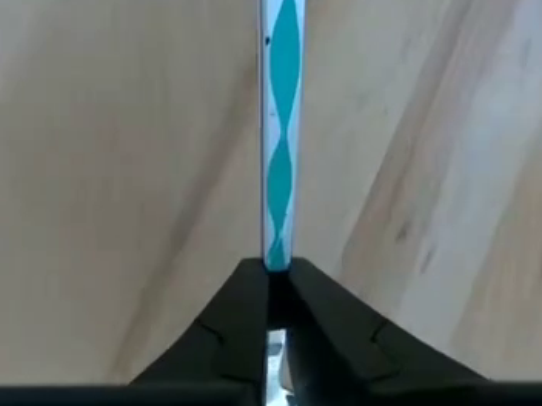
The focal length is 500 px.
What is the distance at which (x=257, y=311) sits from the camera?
0.079 m

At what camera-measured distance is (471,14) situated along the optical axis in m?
0.148

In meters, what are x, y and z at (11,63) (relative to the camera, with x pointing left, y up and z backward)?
(0.056, 0.030, -0.101)

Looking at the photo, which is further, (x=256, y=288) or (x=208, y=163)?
(x=208, y=163)

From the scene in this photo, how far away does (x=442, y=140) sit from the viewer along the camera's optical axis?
148mm

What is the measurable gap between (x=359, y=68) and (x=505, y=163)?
58mm

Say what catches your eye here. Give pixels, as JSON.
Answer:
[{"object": "teal-and-white patterned handle", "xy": [281, 91]}]

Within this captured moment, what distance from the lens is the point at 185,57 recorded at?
0.116 m

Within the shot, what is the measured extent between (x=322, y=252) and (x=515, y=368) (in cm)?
8.2

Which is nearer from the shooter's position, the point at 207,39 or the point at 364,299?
the point at 207,39

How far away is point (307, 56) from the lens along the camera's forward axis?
5.06 inches

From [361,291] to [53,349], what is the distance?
0.267 ft

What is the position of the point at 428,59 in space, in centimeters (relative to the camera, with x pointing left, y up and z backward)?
(-4.4, 4.1, -14.4)

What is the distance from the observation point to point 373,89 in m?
0.137

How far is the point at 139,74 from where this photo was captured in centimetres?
11.2

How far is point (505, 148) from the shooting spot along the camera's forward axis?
158 millimetres

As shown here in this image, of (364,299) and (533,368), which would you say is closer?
(364,299)
